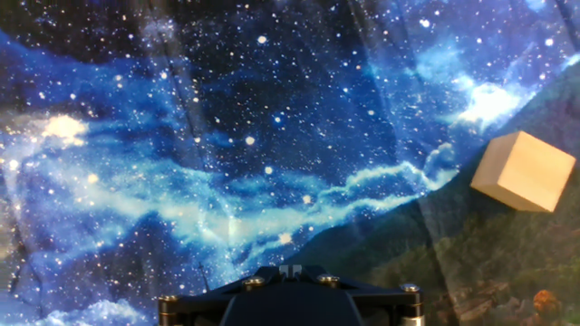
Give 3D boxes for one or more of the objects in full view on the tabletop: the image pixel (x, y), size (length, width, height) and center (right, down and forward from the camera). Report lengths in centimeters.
- wooden cube: [519, 170]; [6.8, 6.4, 5.9]; [23.6, 1.2, 42.8] cm

